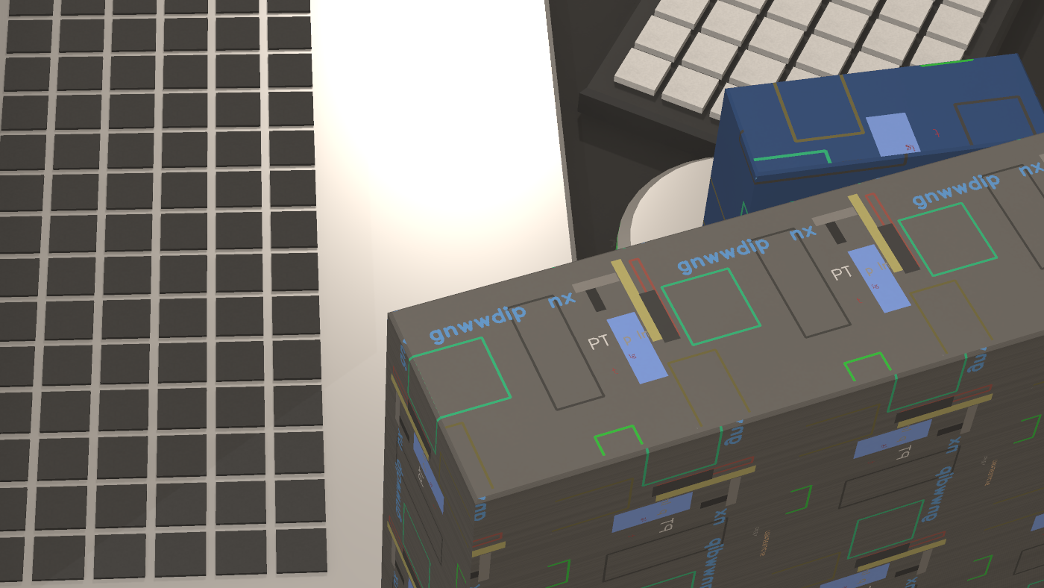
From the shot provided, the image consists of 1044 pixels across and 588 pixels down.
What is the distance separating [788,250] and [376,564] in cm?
28.1

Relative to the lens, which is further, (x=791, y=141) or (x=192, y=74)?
(x=192, y=74)

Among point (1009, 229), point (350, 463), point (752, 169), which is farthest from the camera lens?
point (350, 463)

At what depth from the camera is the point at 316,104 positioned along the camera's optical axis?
966 millimetres

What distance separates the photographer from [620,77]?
97.5 cm

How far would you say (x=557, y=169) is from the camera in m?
0.952

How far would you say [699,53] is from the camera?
985 mm

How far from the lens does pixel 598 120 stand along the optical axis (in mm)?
984

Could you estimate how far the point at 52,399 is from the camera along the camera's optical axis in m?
0.876

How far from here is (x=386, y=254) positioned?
924 mm

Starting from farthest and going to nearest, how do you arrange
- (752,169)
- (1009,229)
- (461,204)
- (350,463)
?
1. (461,204)
2. (350,463)
3. (752,169)
4. (1009,229)

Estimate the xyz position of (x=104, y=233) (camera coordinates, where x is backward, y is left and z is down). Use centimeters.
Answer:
(-92.2, 14.5, -2.1)

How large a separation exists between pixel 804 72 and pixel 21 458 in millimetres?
322

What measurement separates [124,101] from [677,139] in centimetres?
20.0

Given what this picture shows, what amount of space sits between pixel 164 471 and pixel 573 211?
0.186 m

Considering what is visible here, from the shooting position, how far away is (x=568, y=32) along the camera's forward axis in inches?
39.84

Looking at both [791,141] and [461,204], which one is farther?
[461,204]

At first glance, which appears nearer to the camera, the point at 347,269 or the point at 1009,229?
the point at 1009,229

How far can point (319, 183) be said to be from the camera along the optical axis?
0.942m

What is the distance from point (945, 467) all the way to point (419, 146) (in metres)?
0.373

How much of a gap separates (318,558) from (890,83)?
0.775ft

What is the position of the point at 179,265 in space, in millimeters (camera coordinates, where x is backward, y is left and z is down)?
(-914, 117, -10)

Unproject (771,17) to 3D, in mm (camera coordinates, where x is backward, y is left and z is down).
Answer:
(-1002, -94, -104)
